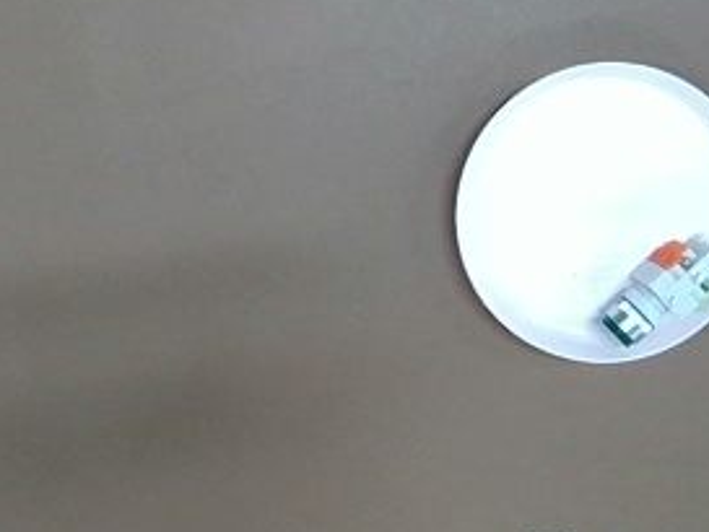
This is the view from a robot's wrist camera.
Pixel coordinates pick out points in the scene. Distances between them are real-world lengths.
How far does the spot at pixel (505, 310) sit from the spot at pixel (240, 458)?
Answer: 195 millimetres
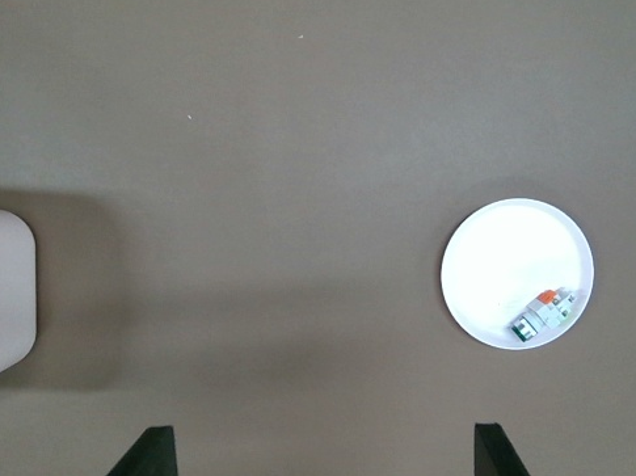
How far does the spot at pixel (266, 54) sit from the spot at pixel (556, 148)?
Answer: 372 millimetres
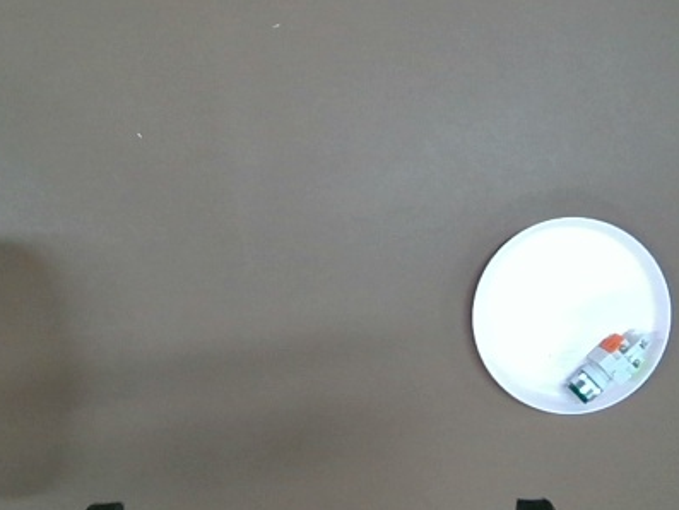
How far does the spot at pixel (223, 420) sit from the spot at pixel (525, 237)?
Answer: 342 millimetres
